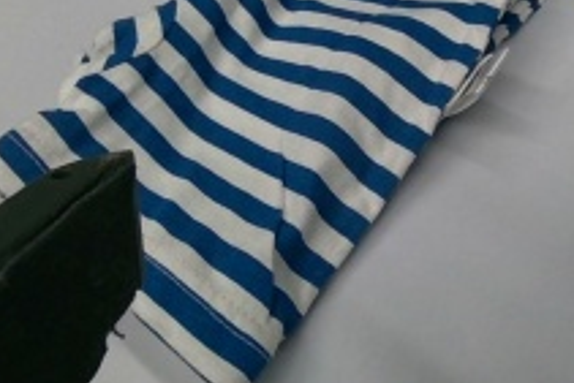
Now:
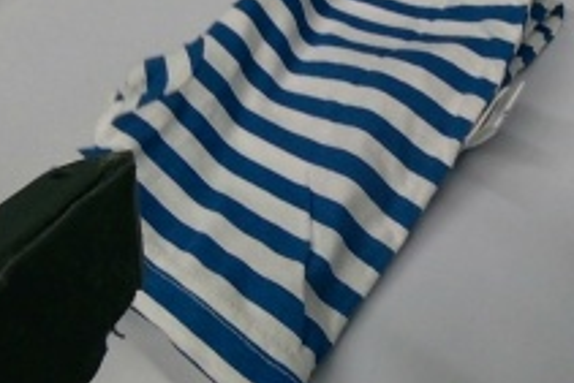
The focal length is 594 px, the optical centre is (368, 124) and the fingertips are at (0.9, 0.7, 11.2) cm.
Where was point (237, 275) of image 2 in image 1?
[203, 243]
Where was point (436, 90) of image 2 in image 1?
[417, 56]
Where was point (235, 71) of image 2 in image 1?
[208, 35]
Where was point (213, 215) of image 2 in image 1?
[181, 182]
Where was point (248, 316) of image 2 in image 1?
[214, 285]
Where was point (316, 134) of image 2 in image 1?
[290, 99]
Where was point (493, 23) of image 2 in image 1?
out of view
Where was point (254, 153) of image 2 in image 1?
[226, 118]
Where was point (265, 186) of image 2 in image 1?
[236, 152]
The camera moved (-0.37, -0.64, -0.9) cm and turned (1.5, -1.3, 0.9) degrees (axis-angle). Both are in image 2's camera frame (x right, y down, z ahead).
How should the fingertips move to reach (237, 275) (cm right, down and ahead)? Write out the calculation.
Same point in image 1: (203, 243)
Lens distortion: small
Without the rotation = (203, 243) rotated by (-1.5, 1.3, -0.9) degrees = (219, 261)
Disparity in x = 219 - 237 = -18 px
Pixels from centre = 219 - 368 = -149 px
Depth = (focal length · move right - pixels from centre · move ahead) / disparity = (594 · (-0.37) - (-149) · (-0.9)) / (-18) = (-219.78 - 134.1) / (-18) = -353.88 / (-18) = 19.7 cm
Right of the camera = (x - centre x) · depth / focal length = (237 - 368) · 19.7 / 594 = -4.3 cm
Down from the camera = (y - centre y) · depth / focal length = (275 - 124) · 19.7 / 594 = 5.0 cm
From the fingertips = (right, down, depth) - fingertips = (-4.3, 5.0, 19.7) - (0.9, 0.7, 11.2) = (-5.2, 4.3, 8.5) cm
Would closing now pinch that exact spot? no
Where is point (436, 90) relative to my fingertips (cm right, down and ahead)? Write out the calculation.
Same point in image 1: (417, 56)
Lens distortion: small
Without the rotation = (417, 56) rotated by (-1.5, 1.3, -0.9) degrees = (429, 71)
Disparity in y = 71 - 90 = -19 px
Pixels from centre = 71 - 124 = -53 px
Depth = (focal length · move down - pixels from centre · move ahead) / disparity = (594 · (-0.64) - (-53) · (-0.9)) / (-19) = (-380.16 - 47.7) / (-19) = -427.86 / (-19) = 22.5 cm
Right of the camera = (x - centre x) · depth / focal length = (436 - 368) · 22.5 / 594 = 2.6 cm
Down from the camera = (y - centre y) · depth / focal length = (90 - 124) · 22.5 / 594 = -1.3 cm
From the fingertips = (right, down, depth) - fingertips = (2.6, -1.3, 22.5) - (0.9, 0.7, 11.2) = (1.7, -2.0, 11.3) cm
Would closing now pinch that exact spot? no
